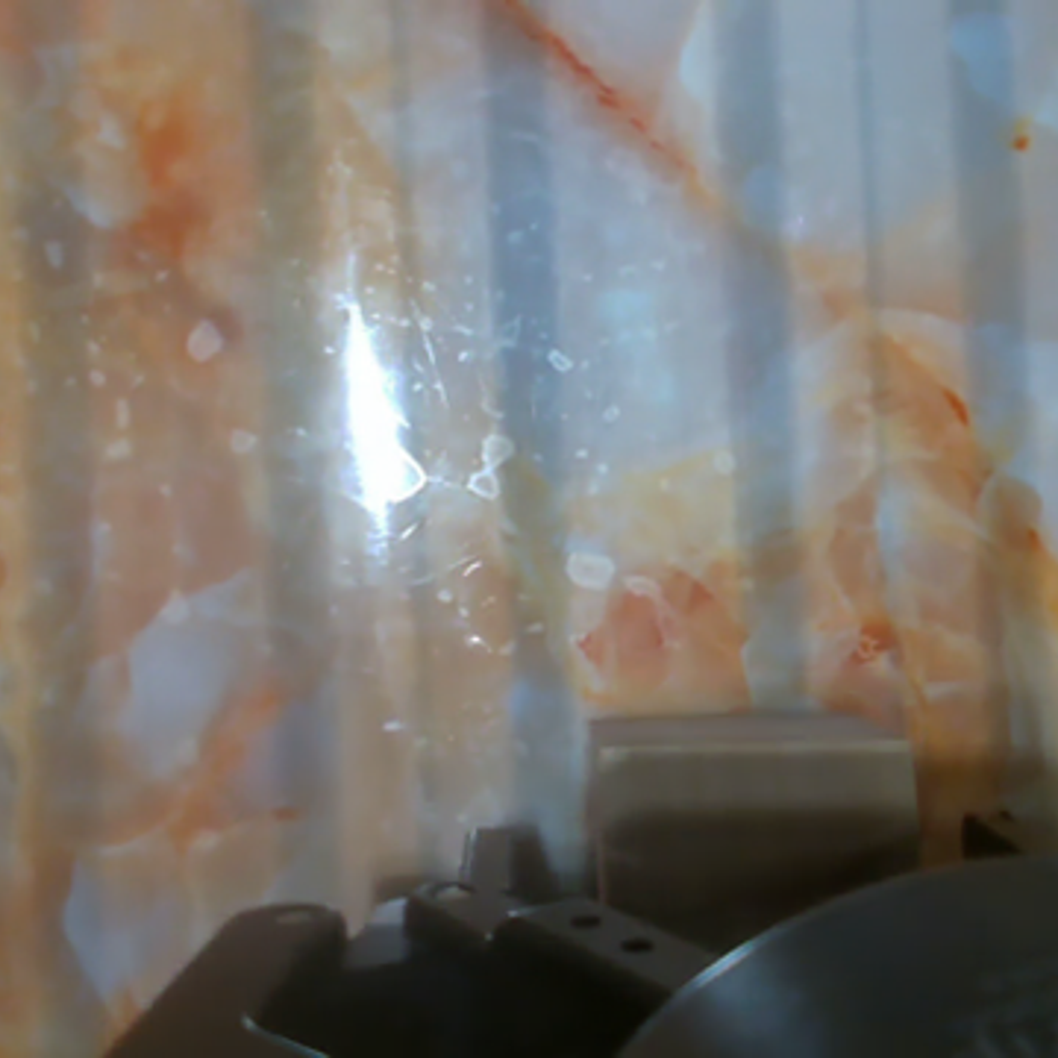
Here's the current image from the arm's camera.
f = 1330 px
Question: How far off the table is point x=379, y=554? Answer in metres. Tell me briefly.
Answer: Its height is 0.000 m.

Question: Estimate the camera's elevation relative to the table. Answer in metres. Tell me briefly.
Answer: The camera is at 0.254 m.

